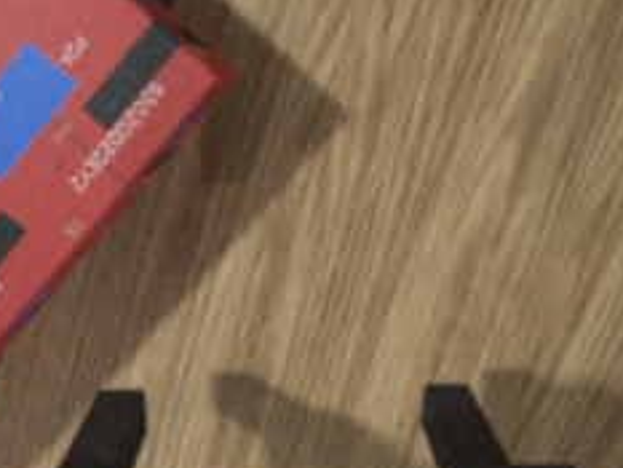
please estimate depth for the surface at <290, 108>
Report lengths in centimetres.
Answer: 19 cm
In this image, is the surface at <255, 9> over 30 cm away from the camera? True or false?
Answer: false
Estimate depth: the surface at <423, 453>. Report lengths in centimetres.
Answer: 23 cm
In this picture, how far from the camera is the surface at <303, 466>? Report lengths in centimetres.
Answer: 23 cm
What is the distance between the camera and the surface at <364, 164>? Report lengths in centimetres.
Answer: 20 cm
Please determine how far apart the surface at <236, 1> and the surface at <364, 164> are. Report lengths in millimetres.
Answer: 62 mm
